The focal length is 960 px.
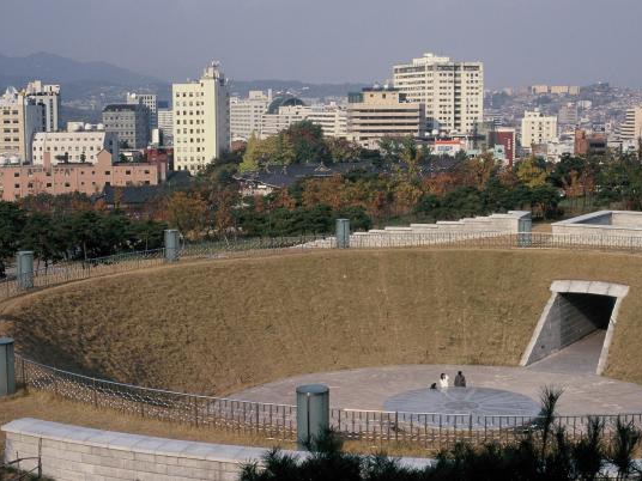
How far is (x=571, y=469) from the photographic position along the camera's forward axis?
9.40 m

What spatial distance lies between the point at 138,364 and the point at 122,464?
11727 mm

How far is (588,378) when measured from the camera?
27.2 metres

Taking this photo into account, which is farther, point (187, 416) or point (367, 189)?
point (367, 189)

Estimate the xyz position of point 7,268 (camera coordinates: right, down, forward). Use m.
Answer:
(-13.90, 1.25, 42.56)

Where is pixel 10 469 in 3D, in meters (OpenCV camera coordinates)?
(-4.79, 3.53, 14.77)

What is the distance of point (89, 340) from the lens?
2573cm

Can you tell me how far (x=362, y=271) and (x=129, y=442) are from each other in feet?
61.0

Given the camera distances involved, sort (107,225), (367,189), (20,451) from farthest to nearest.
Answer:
(367,189) > (107,225) > (20,451)

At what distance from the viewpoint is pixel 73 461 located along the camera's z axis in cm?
1447

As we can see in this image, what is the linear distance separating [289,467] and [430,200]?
4036 cm

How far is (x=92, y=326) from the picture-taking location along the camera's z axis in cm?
2648

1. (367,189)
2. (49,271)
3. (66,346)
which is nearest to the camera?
(66,346)

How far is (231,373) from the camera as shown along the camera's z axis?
1064 inches

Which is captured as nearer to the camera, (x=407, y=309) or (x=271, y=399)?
(x=271, y=399)

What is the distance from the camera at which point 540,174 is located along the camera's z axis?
59350 millimetres

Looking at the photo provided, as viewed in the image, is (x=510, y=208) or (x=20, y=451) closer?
(x=20, y=451)

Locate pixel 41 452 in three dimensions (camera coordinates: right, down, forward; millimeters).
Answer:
(-4309, 3276, 14776)

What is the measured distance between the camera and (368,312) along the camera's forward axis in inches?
1204

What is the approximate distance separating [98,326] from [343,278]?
8.78m

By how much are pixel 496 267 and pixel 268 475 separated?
75.3 ft

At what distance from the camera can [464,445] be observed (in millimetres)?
10352

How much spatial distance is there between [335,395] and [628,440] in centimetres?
1639
